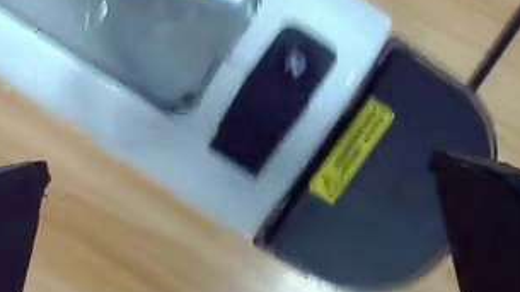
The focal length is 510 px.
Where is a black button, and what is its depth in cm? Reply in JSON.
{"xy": [268, 106], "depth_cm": 15.7}
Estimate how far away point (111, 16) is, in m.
0.16
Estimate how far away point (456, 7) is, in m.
0.36
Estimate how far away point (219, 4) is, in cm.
15.7
